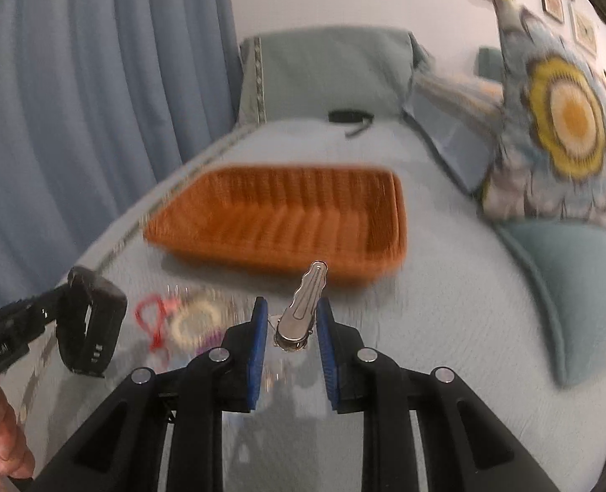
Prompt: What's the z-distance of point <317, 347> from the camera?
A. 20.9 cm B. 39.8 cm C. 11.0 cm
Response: A

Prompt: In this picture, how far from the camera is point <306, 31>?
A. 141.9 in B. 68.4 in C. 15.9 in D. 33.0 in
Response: D

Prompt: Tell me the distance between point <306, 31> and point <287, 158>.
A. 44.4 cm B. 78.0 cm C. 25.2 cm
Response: B

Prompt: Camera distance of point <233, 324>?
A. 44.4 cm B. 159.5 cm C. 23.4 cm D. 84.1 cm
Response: C

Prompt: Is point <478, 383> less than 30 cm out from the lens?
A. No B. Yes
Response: B

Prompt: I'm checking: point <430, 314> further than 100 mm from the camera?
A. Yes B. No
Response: A

